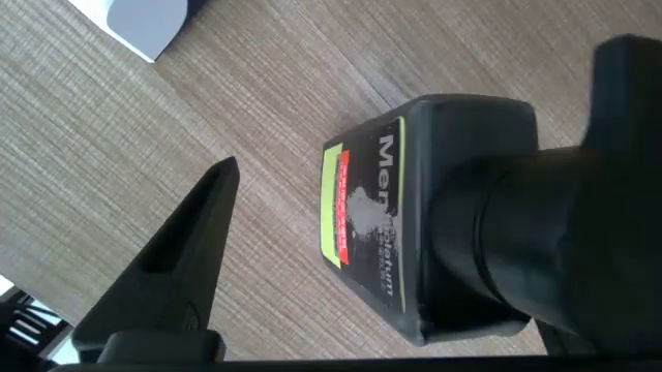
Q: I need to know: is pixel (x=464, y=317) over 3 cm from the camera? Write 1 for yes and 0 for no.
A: 1
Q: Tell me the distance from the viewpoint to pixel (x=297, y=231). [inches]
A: 7.1
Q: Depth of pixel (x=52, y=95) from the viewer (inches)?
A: 6.4
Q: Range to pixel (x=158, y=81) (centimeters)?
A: 16.4
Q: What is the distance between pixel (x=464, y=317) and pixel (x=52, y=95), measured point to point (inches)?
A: 7.9
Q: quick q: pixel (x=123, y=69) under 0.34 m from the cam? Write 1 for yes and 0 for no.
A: 1
